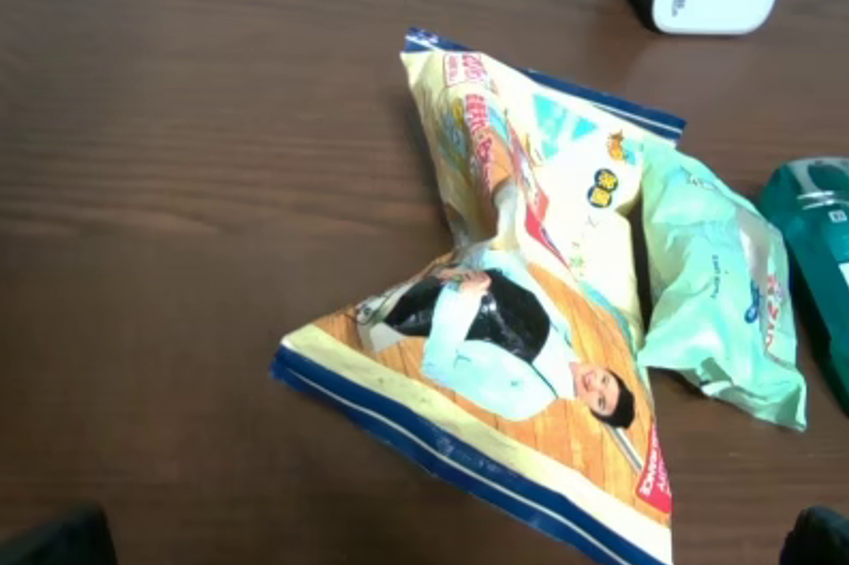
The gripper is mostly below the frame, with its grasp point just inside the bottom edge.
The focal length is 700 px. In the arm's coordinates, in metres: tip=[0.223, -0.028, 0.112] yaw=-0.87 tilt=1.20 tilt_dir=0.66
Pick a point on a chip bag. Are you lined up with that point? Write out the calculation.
Chip bag: at (473, 362)
Going straight down, the gripper lands: below the image
Gap right in the image ≈ 0.016 m
Gap up in the image ≈ 0.079 m
Image right, in the arm's axes = (cos(yaw), sin(yaw)) = (cos(-0.87), sin(-0.87)) = (0.645, -0.764)
Image up, in the arm's axes = (-sin(yaw), cos(yaw)) = (0.764, 0.645)
Move = gap right × image right + gap up × image up = 0.016 × (0.645, -0.764) + 0.079 × (0.764, 0.645) = (0.071, 0.039) m
New position = tip + move = (0.223, -0.028) + (0.071, 0.039) = (0.294, 0.011) m
Distance to move = √(0.071² + 0.039²) = 0.081 m
Lined up (within 0.02 m)? 0.081 ≥ 0.02, so no
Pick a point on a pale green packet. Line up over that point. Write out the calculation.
Pale green packet: at (721, 330)
Going straight down, the gripper lands: below the image
Gap right in the image ≈ 0.109 m
Gap up in the image ≈ 0.117 m
Image right, in the arm's axes = (cos(yaw), sin(yaw)) = (cos(-0.87), sin(-0.87)) = (0.645, -0.764)
Image up, in the arm's axes = (-sin(yaw), cos(yaw)) = (0.764, 0.645)
Move = gap right × image right + gap up × image up = 0.109 × (0.645, -0.764) + 0.117 × (0.764, 0.645) = (0.160, -0.008) m
New position = tip + move = (0.223, -0.028) + (0.160, -0.008) = (0.383, -0.036) m
Distance to move = √(0.160² + (-0.008)²) = 0.160 m
Lined up to begin with (within 0.02 m)? 0.160 ≥ 0.02, so no
